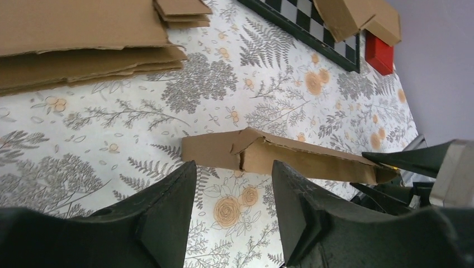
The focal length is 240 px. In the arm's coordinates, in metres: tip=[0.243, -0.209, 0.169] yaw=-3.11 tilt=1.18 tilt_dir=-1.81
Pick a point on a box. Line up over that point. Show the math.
Box: at (244, 150)
Spot straight below the gripper: (163, 178)
Offset right in the picture ≈ 0.020 m
Offset up in the picture ≈ 0.015 m
Picture right, in the arm's axes = (cos(yaw), sin(yaw)) = (cos(-3.11), sin(-3.11)) = (-1.000, -0.032)
Picture up, in the arm's axes = (-sin(yaw), cos(yaw)) = (0.032, -1.000)
Move = offset right × picture right + offset up × picture up = 0.020 × (-1.000, -0.032) + 0.015 × (0.032, -1.000) = (-0.020, -0.016) m
New position = tip + move = (0.243, -0.209) + (-0.020, -0.016) = (0.223, -0.225) m
Length of the move = √((-0.020)² + (-0.016)²) = 0.026 m
Already lined up (within 0.02 m)? 0.026 ≥ 0.02, so no
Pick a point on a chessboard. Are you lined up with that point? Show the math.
Chessboard: at (292, 14)
Spot straight below the gripper: (163, 178)
Offset right in the picture ≈ 0.198 m
Offset up in the picture ≈ 0.292 m
Picture right, in the arm's axes = (cos(yaw), sin(yaw)) = (cos(-3.11), sin(-3.11)) = (-1.000, -0.032)
Picture up, in the arm's axes = (-sin(yaw), cos(yaw)) = (0.032, -1.000)
Move = offset right × picture right + offset up × picture up = 0.198 × (-1.000, -0.032) + 0.292 × (0.032, -1.000) = (-0.189, -0.298) m
New position = tip + move = (0.243, -0.209) + (-0.189, -0.298) = (0.054, -0.507) m
Length of the move = √((-0.189)² + (-0.298)²) = 0.353 m
Lined up (within 0.02 m)? 0.353 ≥ 0.02, so no
